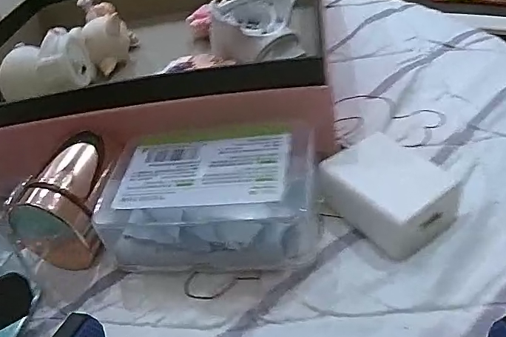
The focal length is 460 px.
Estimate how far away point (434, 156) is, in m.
0.22
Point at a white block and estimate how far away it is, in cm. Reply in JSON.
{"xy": [395, 194], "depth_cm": 17.6}
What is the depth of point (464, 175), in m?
0.21
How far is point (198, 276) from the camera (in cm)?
18.3
